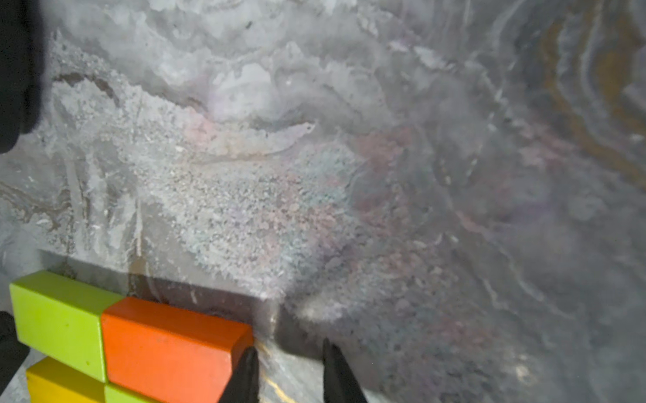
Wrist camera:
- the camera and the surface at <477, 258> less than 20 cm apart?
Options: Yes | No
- Yes
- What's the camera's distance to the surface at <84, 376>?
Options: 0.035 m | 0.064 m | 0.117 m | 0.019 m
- 0.117 m
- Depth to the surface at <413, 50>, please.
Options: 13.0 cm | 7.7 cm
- 7.7 cm
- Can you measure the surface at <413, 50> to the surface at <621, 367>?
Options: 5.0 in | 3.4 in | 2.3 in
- 3.4 in
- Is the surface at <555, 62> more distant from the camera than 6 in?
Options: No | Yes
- No
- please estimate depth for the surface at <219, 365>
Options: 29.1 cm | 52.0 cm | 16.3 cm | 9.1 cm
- 9.1 cm
